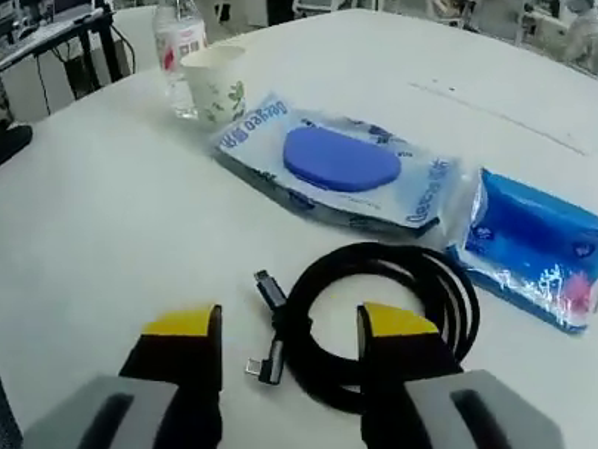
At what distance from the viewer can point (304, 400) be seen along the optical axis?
142 millimetres

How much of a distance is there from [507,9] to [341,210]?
116.46 inches

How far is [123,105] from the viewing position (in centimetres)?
39.0

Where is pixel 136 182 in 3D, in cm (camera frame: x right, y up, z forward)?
(-15.2, 3.5, 26.3)

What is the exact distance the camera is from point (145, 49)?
60.94 inches

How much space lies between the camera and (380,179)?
0.238 m

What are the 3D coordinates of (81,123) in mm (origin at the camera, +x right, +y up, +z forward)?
(-322, 137, 363)

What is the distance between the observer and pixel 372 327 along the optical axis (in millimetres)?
93

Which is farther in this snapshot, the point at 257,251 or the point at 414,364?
the point at 257,251

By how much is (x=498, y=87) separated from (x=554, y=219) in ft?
1.178

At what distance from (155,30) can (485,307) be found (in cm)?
39.6

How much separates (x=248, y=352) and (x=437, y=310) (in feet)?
0.358

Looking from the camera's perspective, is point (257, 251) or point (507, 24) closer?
point (257, 251)

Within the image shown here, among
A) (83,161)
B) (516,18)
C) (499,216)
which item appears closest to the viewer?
(499,216)

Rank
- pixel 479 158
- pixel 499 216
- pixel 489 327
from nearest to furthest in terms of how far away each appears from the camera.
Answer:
1. pixel 489 327
2. pixel 499 216
3. pixel 479 158

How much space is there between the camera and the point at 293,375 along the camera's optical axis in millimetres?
152

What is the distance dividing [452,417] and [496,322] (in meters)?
0.144

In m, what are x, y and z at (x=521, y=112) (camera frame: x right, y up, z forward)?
(0.323, 0.144, 0.343)

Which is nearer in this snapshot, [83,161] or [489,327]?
[489,327]

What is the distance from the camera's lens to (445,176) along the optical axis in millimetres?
230

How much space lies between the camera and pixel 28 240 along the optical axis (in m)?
0.210

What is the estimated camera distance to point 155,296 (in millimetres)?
184

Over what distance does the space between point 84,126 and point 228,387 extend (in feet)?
1.330
